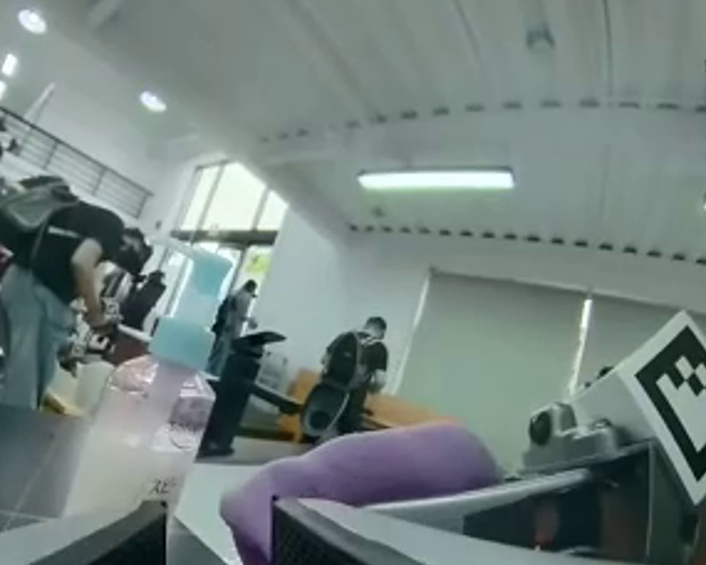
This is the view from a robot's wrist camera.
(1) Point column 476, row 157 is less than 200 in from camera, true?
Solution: Yes.
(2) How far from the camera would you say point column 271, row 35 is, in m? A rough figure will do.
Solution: 2.33 m.
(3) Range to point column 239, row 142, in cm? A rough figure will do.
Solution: 344 cm.
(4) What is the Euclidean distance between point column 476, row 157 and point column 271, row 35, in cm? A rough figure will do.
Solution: 183 cm.
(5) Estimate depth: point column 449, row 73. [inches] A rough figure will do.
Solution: 95 in.
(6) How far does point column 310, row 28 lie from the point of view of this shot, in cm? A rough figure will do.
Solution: 224 cm.
